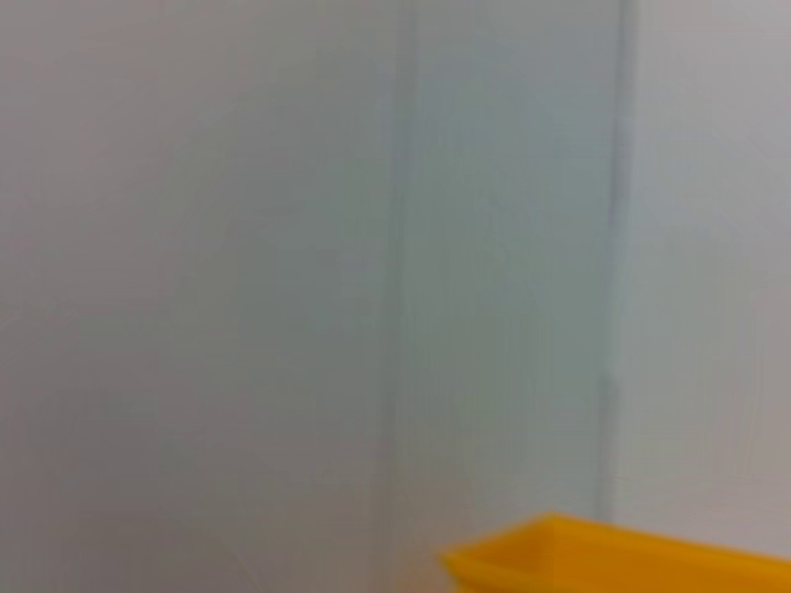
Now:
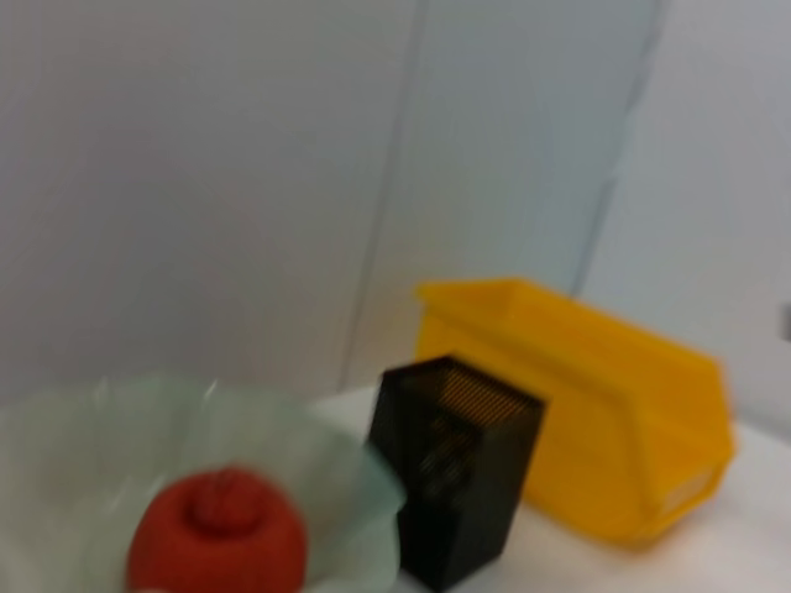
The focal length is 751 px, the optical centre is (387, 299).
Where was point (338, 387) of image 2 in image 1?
out of view
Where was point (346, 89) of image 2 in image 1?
[330, 356]
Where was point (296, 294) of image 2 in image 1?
out of view
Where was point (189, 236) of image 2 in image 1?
[181, 571]
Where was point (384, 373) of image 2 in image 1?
out of view
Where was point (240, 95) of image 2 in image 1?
[217, 393]
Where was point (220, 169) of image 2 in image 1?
[206, 481]
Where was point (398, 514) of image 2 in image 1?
out of view
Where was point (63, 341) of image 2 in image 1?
out of view
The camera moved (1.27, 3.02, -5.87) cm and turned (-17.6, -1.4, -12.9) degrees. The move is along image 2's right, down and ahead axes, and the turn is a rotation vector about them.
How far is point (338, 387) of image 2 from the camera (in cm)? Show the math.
Match in image 1: out of view, so can't triangulate
Depth by eye ≈ 64.5 cm
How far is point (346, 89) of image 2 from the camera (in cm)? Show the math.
Match in image 1: (330, 356)
Lens distortion: small
With the camera's turn undone = (330, 356) rotated by (17.6, 1.4, 12.9) degrees = (362, 111)
Shift in y = 111 − 89 = 22 px
Pixels from centre = 111 − 299 = -188 px
Depth = (focal length × move down − pixels from centre × move ahead) ÷ shift = (751 × 3.02 − (-188) × (-5.87)) ÷ 22 = (2268.02 − 1103.56) ÷ 22 = 1164.46 ÷ 22 = 52.9 cm
